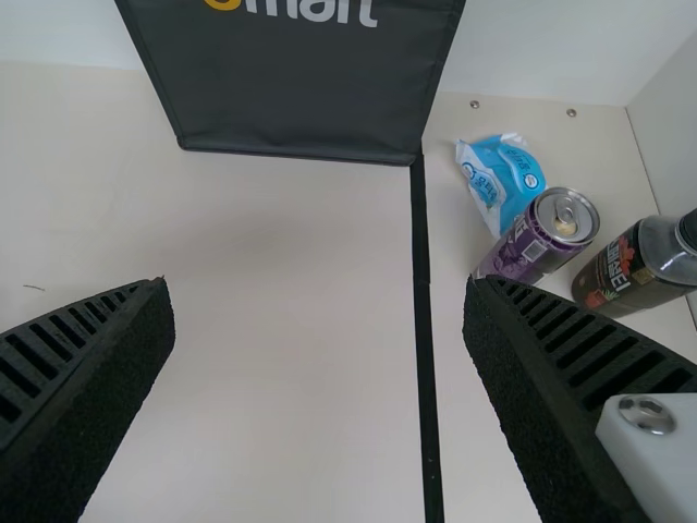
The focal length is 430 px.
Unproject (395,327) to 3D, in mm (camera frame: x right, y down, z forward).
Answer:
(49, 70, 449)

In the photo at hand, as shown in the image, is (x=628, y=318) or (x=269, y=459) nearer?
(x=269, y=459)

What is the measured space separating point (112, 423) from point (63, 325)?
0.023 meters

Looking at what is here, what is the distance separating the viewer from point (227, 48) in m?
0.396

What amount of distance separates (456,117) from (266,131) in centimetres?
26.0

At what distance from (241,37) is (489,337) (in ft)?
1.262

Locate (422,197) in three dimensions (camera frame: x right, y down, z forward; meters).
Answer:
(0.088, -0.077, 0.519)

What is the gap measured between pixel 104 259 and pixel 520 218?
1.386 ft

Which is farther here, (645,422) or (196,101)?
(196,101)

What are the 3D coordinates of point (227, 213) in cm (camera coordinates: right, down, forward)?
(-14.0, -5.5, 49.1)

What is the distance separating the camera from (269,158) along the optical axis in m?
0.525

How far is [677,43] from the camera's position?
51.8 cm

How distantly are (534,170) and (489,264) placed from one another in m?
0.123

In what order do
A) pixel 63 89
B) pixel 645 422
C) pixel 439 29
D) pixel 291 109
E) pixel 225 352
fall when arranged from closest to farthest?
pixel 645 422 → pixel 439 29 → pixel 225 352 → pixel 291 109 → pixel 63 89

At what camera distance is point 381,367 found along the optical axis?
0.431m

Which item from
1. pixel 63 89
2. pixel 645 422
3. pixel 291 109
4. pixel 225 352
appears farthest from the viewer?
pixel 63 89

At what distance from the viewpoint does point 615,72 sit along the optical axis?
0.558 m

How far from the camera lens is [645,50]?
0.529m

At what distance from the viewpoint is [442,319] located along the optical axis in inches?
17.98

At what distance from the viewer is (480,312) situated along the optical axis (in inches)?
4.04

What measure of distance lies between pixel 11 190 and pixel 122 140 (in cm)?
13.3

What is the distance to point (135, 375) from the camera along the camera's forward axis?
0.092 metres

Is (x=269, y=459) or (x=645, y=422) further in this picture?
(x=269, y=459)
